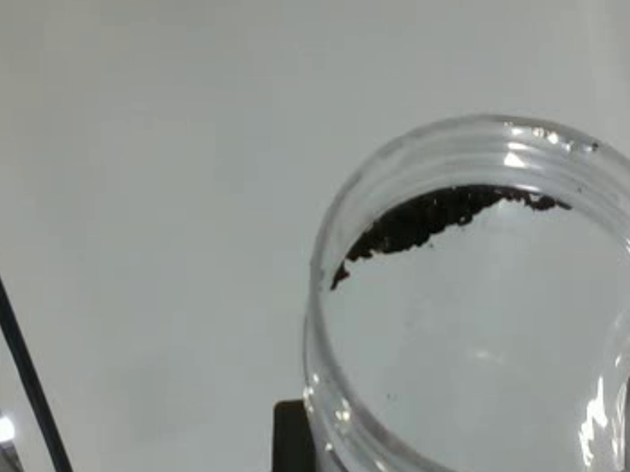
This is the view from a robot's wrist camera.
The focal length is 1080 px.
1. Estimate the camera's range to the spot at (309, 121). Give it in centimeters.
It's roughly 117 centimeters from the lens.
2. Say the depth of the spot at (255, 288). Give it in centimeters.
The spot at (255, 288) sits about 122 centimeters away.
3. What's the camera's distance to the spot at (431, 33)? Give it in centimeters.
Maybe 115 centimeters.
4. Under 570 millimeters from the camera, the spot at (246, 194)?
no
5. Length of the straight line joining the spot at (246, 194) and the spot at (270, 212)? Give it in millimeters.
I get 33 millimeters.
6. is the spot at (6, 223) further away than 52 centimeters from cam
yes
